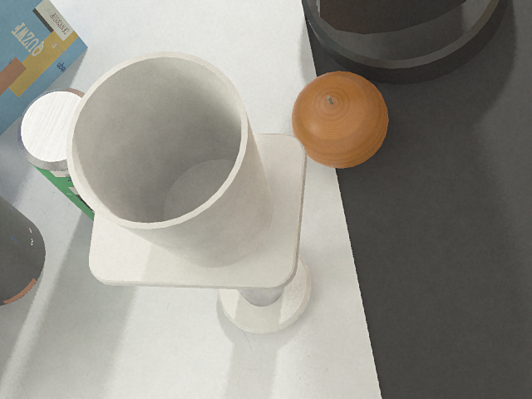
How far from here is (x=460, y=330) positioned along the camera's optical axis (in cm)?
100.3

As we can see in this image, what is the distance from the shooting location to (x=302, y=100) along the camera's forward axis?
1.019m

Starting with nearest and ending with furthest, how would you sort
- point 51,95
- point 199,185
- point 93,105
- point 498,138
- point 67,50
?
point 93,105, point 199,185, point 51,95, point 498,138, point 67,50

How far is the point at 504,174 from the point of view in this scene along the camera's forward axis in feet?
3.375

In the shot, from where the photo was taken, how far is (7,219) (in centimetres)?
101.8

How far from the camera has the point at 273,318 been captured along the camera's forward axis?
1.024 metres

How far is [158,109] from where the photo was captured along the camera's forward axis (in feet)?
2.731

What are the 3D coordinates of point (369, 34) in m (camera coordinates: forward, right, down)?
(1.043, 0.067, -0.107)

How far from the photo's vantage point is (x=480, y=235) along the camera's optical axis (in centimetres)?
102.0

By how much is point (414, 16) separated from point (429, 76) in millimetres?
69

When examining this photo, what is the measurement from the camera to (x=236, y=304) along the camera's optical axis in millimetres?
1032

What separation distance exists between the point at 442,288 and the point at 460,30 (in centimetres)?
16.6

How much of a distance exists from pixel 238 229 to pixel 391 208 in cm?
24.1

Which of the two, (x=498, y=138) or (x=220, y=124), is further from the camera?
(x=498, y=138)

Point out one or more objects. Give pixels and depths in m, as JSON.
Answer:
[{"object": "cup", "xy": [172, 158], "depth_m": 0.873}]

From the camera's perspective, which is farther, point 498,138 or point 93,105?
point 498,138

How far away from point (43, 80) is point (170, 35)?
9.3 cm

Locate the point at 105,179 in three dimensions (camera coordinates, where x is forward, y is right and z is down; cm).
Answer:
(81.8, -8.1, -1.0)
